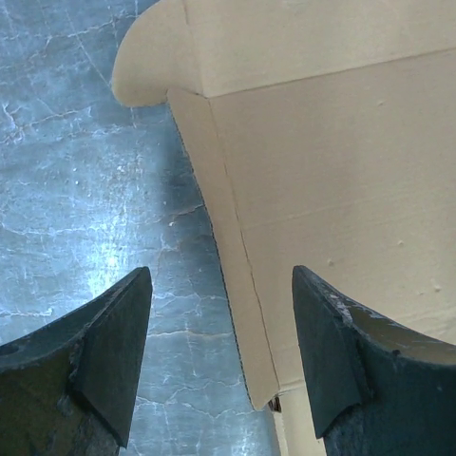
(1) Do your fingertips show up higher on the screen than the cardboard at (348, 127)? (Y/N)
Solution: N
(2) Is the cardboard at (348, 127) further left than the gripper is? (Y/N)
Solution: N
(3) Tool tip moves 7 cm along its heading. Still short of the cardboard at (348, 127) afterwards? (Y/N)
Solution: Y
